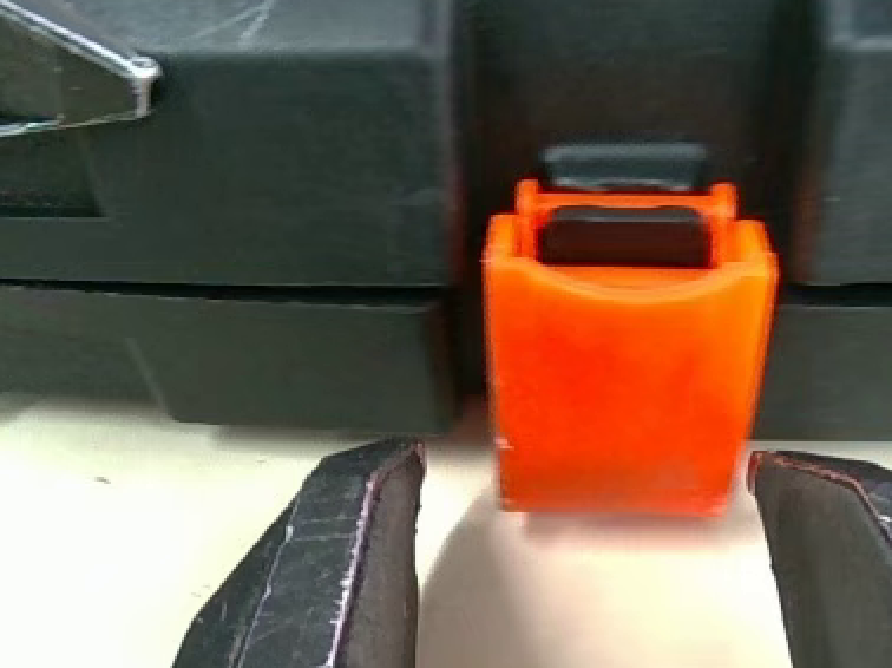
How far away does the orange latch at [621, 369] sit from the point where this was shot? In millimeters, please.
95 mm.
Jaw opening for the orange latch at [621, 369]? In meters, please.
0.029 m.
